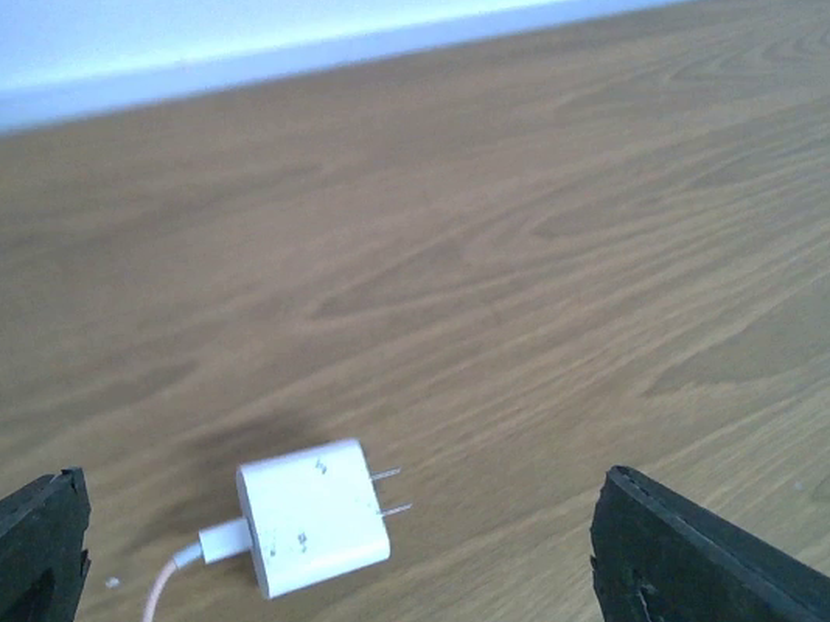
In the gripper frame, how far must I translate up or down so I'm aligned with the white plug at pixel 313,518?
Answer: 8.0 cm down
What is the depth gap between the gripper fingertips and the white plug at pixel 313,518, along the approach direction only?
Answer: 7.6 cm
